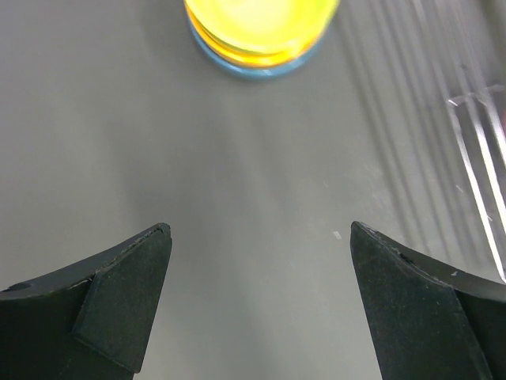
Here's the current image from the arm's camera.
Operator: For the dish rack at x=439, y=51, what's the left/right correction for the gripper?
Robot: Right by 17.5 centimetres.
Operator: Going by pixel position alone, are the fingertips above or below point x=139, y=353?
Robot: Above.
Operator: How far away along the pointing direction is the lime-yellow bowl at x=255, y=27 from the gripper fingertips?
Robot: 16.4 centimetres.
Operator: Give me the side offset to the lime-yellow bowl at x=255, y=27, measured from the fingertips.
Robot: Left by 0.4 centimetres.
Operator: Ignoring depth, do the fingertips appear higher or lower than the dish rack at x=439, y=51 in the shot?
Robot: Lower.
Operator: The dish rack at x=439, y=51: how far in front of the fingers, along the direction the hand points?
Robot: 21.5 centimetres.
